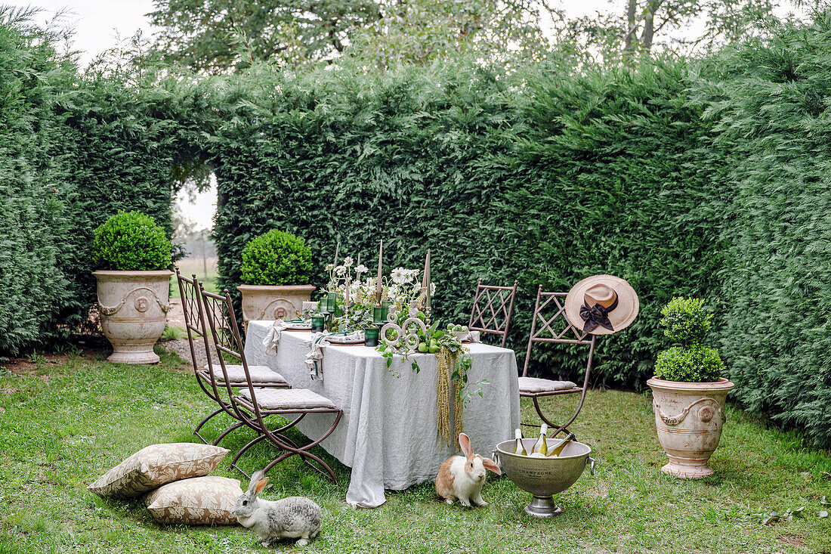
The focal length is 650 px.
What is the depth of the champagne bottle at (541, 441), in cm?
333.4
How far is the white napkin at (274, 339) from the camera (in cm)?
455.9
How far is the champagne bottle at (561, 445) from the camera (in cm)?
336.5
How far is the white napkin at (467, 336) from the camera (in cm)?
416.4
